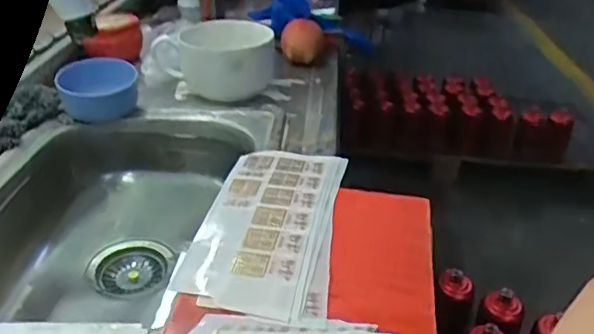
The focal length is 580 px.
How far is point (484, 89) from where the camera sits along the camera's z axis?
2.313 m

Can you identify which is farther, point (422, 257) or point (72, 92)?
point (72, 92)

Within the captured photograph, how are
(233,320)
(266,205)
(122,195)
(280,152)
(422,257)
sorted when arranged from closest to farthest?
(233,320)
(422,257)
(266,205)
(280,152)
(122,195)

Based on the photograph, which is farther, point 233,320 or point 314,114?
point 314,114

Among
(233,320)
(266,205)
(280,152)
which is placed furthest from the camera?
(280,152)

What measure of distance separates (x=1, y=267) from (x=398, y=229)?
1.876 ft

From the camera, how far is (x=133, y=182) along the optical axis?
80.3cm

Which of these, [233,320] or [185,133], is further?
[185,133]

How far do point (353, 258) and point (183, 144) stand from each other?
16.38 inches

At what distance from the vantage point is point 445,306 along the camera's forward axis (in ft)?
3.535

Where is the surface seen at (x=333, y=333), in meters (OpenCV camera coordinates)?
(0.029, 0.133, 0.459)

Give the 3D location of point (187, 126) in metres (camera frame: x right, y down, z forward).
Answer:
(-0.160, -0.059, 0.842)

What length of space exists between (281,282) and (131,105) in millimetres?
435

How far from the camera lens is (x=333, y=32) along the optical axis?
1181 millimetres

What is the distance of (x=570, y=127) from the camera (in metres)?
2.276

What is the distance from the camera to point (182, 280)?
0.524 m

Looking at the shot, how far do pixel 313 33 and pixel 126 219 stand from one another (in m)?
0.462

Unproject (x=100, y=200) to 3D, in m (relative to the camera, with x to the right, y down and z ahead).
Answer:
(-0.283, 0.048, 0.827)

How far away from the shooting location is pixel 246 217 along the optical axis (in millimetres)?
598

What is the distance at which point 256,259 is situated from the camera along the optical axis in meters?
0.545

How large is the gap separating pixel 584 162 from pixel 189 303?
2.073 m

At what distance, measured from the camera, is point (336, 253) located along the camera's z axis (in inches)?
21.48

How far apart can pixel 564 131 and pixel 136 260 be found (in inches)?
79.96
